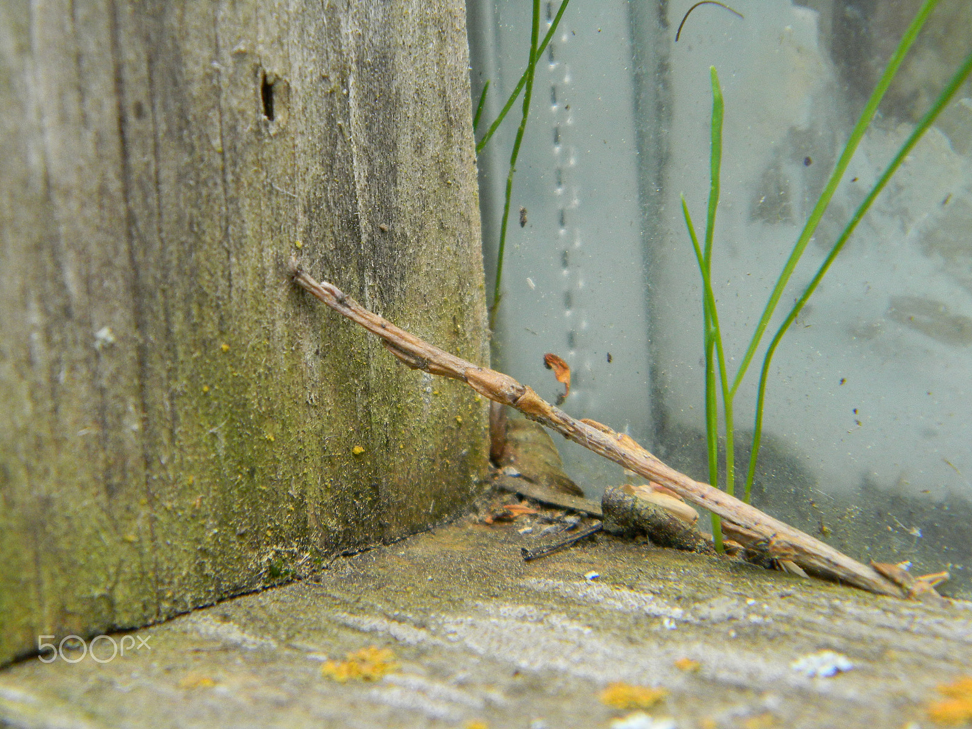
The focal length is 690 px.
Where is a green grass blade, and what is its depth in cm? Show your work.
Position in the image: (706, 276)
Edges: (712, 66), (729, 492)
Apparent span = √((729 − 712)² + (492 − 66)²) = 426 px
Real span ≈ 6.2 cm
Distance from the camera = focal length × real span ÷ apparent span = 690 × 6.2 ÷ 426 = 10.0 cm
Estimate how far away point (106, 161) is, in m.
0.076
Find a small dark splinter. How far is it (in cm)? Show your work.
Position in the image: (558, 544)
Edges: (523, 558), (601, 527)
Apparent span = √((601 − 523)² + (558 − 527)²) = 84 px
Real span ≈ 1.3 cm
Distance from the camera = focal length × real span ÷ apparent span = 690 × 1.3 ÷ 84 = 10.7 cm
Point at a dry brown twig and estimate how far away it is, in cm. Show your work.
Position in the image: (605, 447)
Edges: (290, 267), (902, 593)
Apparent span = √((902 − 290)² + (593 − 267)²) = 693 px
Real span ≈ 9.9 cm
Distance from the camera = focal length × real span ÷ apparent span = 690 × 9.9 ÷ 693 = 9.9 cm
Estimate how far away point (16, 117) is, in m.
0.071
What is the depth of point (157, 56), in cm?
7.9
